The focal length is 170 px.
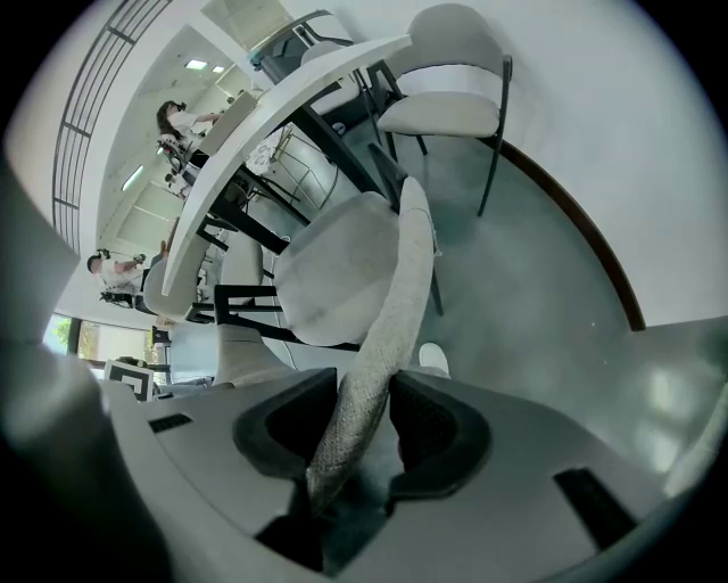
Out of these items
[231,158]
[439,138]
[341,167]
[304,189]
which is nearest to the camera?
[231,158]

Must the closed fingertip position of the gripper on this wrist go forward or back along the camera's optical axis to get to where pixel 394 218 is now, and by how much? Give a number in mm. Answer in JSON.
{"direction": "forward", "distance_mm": 284}

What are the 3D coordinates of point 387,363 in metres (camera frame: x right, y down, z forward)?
(0.012, 0.042, 0.090)

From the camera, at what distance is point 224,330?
282 millimetres

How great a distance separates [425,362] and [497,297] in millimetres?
405

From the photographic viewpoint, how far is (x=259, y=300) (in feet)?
3.90

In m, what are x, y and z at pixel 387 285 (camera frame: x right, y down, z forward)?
(0.048, -0.007, 0.374)

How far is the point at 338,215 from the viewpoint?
46.0cm

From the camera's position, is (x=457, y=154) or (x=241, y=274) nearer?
(x=241, y=274)

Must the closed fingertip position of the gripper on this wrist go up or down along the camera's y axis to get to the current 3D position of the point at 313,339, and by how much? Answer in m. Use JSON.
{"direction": "down", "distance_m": 0.083}

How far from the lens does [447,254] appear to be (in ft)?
2.40

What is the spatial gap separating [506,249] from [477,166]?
1.691 ft

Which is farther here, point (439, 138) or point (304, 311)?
point (439, 138)

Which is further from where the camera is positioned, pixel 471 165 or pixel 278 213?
pixel 278 213

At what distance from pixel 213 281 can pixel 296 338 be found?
86.29 inches

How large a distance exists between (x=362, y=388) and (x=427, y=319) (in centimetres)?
69.3

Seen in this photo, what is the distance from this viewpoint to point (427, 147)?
0.88m

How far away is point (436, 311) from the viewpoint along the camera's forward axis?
70.7 cm

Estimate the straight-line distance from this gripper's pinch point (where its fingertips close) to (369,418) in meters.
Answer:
0.03

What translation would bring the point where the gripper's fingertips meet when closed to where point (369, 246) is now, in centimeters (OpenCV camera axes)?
(1.6, -15.4, 29.8)

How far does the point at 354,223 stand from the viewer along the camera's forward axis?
43.3 cm

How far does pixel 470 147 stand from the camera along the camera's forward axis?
76.3 centimetres

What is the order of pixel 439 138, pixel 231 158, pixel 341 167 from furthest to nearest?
pixel 439 138, pixel 341 167, pixel 231 158

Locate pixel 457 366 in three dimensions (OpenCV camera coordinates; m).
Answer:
(0.383, 0.321, 0.625)

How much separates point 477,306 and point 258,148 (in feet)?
5.24

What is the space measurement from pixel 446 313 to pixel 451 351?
15.9 centimetres

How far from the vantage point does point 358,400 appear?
0.08m
